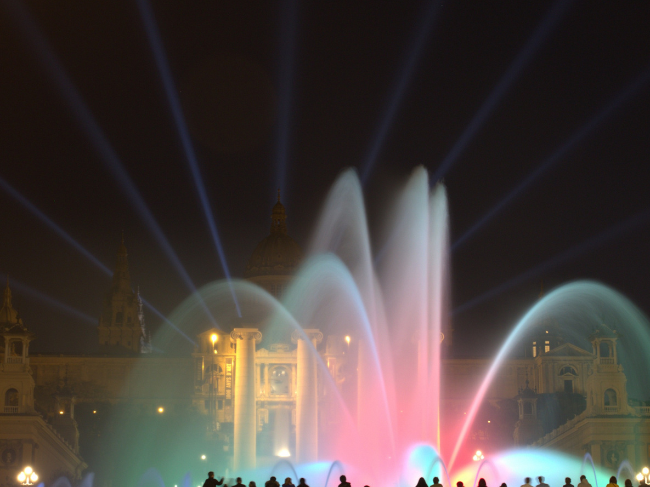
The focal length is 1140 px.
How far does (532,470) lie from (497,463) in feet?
12.5

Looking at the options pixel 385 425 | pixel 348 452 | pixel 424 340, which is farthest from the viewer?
pixel 348 452

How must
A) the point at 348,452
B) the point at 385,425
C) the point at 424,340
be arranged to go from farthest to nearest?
1. the point at 348,452
2. the point at 385,425
3. the point at 424,340

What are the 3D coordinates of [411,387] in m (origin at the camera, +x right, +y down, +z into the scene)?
(3.87, 6.42, 50.51)

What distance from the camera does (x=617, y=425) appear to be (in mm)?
73848

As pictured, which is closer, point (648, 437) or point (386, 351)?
point (386, 351)

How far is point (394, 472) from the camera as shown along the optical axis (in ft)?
175

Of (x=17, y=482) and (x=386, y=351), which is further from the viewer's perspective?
(x=17, y=482)

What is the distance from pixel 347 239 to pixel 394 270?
23.8ft

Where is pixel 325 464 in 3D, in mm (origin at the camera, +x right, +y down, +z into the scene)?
(12, 14235, 72895)

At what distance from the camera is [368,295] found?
2070 inches

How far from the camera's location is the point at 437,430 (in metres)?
46.9

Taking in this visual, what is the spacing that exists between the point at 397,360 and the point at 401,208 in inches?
304

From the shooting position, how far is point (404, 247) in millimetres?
48271

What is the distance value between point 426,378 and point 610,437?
106ft

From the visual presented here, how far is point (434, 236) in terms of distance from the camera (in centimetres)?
4778

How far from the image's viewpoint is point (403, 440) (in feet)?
197

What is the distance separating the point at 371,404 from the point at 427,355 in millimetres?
20646

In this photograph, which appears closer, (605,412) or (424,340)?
(424,340)

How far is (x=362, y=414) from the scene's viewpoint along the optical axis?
72.0 metres

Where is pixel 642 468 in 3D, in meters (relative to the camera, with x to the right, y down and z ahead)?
(19.62, 13.90, 69.25)

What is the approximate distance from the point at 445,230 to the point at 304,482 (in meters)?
20.4

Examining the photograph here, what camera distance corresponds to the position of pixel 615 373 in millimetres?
76416
